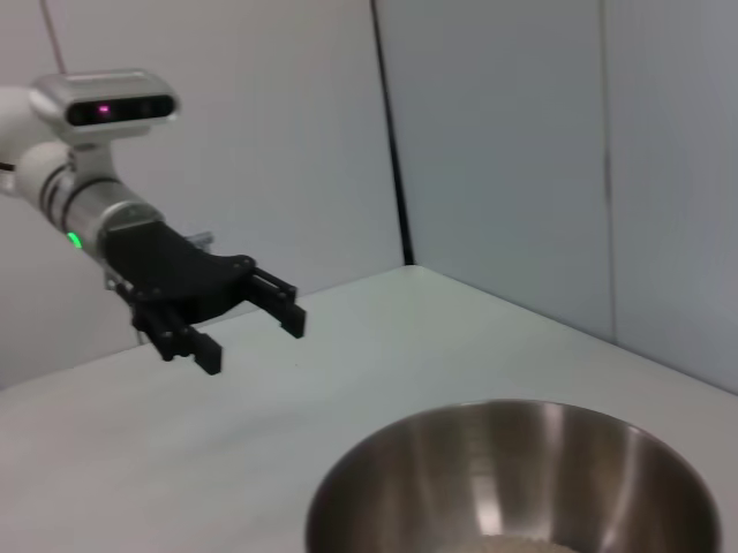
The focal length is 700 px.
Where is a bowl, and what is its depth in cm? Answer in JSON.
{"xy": [565, 475], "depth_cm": 46.4}
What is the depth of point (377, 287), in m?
1.00
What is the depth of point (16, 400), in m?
0.80
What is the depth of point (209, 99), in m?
0.87
